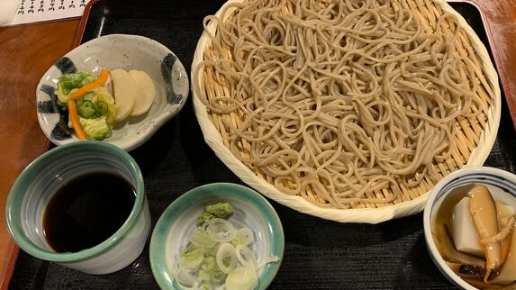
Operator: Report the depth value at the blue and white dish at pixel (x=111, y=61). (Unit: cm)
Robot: approx. 43.3 centimeters
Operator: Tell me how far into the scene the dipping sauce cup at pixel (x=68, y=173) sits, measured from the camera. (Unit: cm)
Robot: approx. 36.5 centimeters
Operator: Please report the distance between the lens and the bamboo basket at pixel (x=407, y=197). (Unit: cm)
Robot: approx. 39.7 centimeters
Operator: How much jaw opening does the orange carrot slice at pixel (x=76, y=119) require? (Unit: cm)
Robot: approx. 0.7 centimeters
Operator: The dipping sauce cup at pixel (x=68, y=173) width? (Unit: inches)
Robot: approx. 3.5 inches
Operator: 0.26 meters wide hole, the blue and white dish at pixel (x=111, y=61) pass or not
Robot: yes
